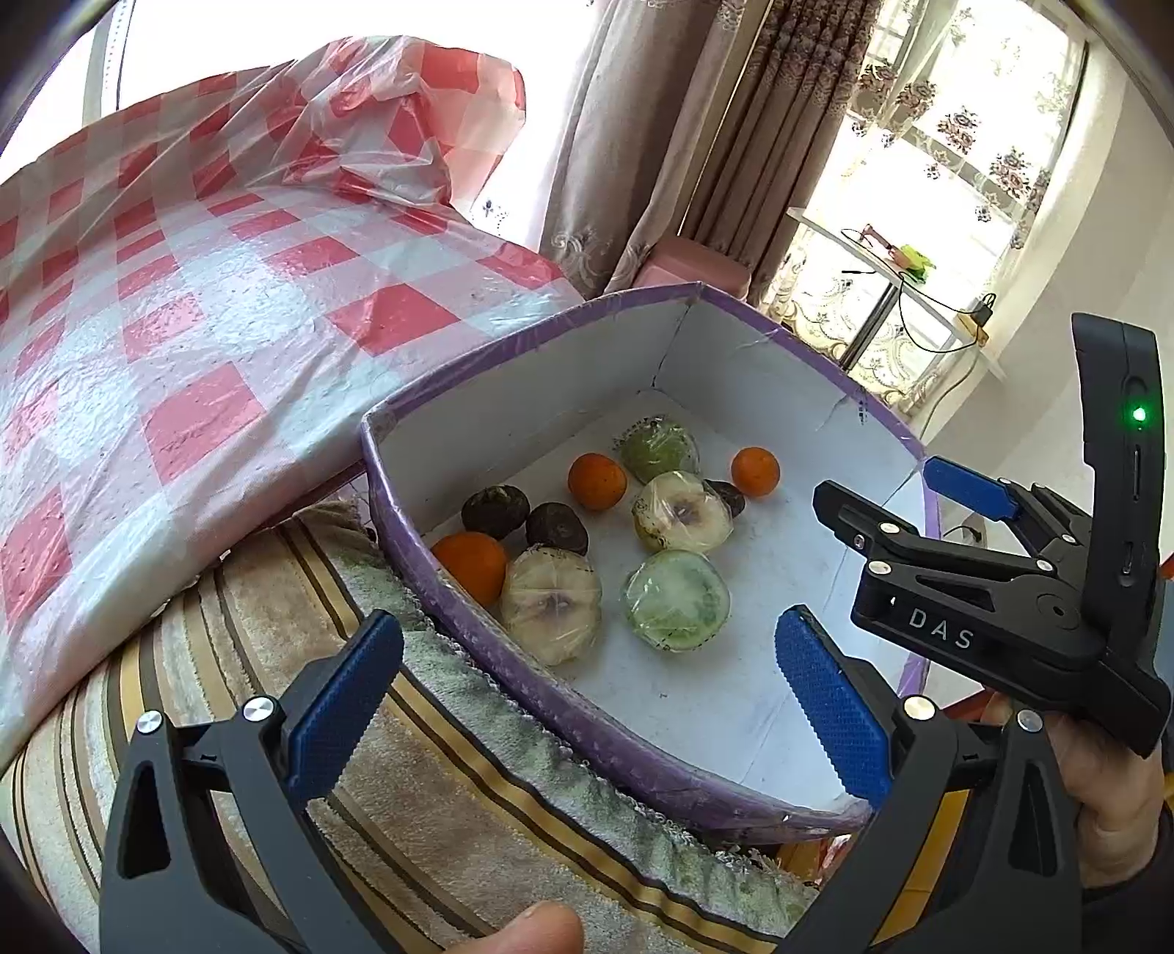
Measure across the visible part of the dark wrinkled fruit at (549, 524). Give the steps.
True size ≈ 3.8 cm
Endpoints: (526, 520), (586, 532)
Size in pixels = √((586 - 526)² + (532 - 520)²) = 61 px
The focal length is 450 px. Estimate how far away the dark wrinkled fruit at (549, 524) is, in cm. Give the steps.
Distance from the camera = focal length × true size / size in pixels = 450 × 3.8 / 61 = 28.0 cm
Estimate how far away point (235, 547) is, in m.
0.135
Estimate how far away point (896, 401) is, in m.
1.497
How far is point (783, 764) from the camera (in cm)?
21.8
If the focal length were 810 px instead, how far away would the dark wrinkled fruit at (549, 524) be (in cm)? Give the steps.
Distance from the camera = focal length × true size / size in pixels = 810 × 3.8 / 61 = 50.5 cm
